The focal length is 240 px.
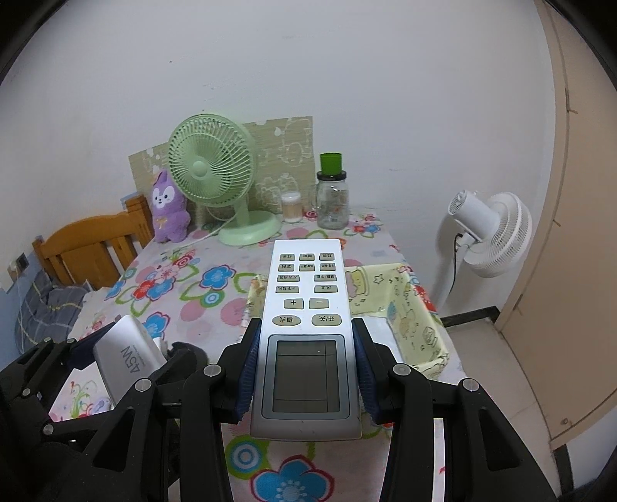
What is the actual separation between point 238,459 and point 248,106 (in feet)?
2.374

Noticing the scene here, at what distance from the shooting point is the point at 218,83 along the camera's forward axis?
1.547 feet

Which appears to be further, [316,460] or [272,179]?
[272,179]

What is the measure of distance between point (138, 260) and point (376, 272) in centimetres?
62.3

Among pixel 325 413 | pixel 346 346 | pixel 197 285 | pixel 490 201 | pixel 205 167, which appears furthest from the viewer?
pixel 490 201

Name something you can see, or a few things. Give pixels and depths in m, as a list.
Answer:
- AC remote (306,328): 0.107 m

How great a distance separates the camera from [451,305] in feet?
3.419

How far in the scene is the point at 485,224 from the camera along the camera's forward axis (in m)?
0.533

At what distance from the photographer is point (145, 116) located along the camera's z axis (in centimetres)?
48.8

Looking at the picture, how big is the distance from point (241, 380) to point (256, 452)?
0.207 meters

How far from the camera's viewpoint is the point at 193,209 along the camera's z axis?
0.679 m

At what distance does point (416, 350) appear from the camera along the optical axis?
231mm

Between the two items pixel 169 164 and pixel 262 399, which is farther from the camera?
pixel 169 164

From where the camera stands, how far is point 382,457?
0.181m

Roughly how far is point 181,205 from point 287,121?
0.376m

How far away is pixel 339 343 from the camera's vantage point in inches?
3.95

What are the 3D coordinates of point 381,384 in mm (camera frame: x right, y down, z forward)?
(25, 41, 70)

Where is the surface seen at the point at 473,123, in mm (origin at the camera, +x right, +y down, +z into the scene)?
(541, -457, 526)
